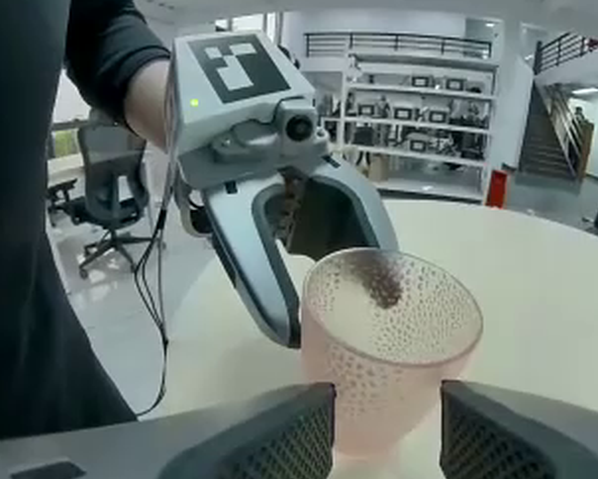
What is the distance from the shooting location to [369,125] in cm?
390.9

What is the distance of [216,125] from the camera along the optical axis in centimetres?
17.2

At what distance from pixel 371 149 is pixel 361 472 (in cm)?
408.3

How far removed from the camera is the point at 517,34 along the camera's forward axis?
9.202ft

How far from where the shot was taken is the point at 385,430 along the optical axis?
0.12 m

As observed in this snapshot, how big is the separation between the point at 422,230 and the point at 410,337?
591mm

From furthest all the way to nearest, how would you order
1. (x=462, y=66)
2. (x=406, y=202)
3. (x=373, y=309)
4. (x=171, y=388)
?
(x=462, y=66) → (x=406, y=202) → (x=171, y=388) → (x=373, y=309)

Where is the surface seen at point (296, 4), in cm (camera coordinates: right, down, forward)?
(-22.9, -348.6, 384.5)

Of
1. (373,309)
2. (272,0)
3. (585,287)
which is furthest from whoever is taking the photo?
(272,0)

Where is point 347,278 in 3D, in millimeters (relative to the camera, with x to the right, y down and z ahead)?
(24, 20, 151)

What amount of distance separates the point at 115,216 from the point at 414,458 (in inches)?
91.26

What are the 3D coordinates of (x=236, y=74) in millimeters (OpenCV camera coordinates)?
(-43, -102, 176)

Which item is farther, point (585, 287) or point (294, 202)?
point (585, 287)

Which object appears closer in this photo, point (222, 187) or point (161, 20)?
point (222, 187)

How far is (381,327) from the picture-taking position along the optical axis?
0.15 meters

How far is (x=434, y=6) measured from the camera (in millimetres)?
3121

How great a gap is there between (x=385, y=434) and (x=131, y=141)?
235.9cm

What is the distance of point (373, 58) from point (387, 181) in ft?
5.75

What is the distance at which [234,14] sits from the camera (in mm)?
4340

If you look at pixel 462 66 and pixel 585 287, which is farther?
pixel 462 66

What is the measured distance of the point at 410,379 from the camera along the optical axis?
4.06 inches

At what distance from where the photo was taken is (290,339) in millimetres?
141

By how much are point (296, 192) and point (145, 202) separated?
2331mm
